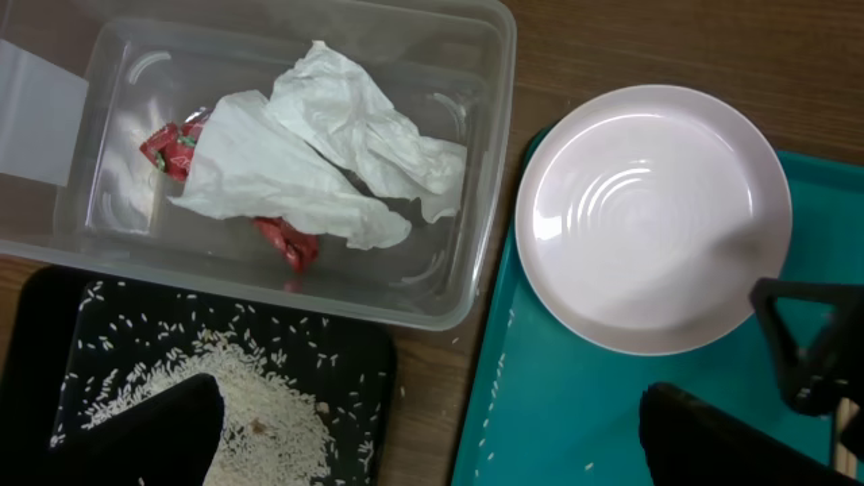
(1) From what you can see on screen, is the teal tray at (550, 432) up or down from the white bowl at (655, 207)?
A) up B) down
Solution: B
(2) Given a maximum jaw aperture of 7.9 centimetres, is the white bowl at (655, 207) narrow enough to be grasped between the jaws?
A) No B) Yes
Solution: A
